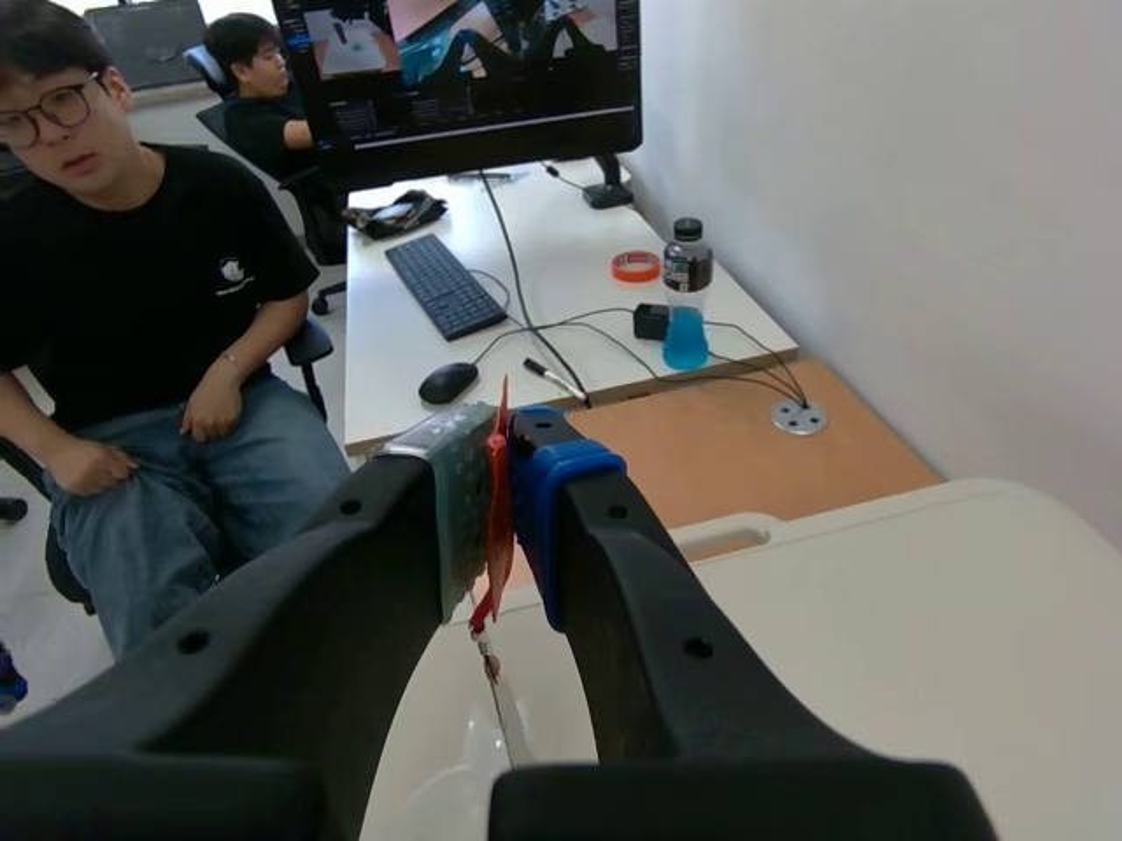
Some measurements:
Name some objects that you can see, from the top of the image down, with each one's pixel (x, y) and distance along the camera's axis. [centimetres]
black monitor: [391, 90], 118.2 cm
black eyeglasses: [63, 106], 85.2 cm
black office chair: [319, 209], 240.1 cm
plastic bottle: [688, 260], 91.8 cm
orange tape roll: [637, 267], 126.5 cm
black keyboard: [447, 293], 124.5 cm
black power adapter: [649, 319], 107.1 cm
black office chair: [311, 346], 131.3 cm
black computer mouse: [446, 382], 101.3 cm

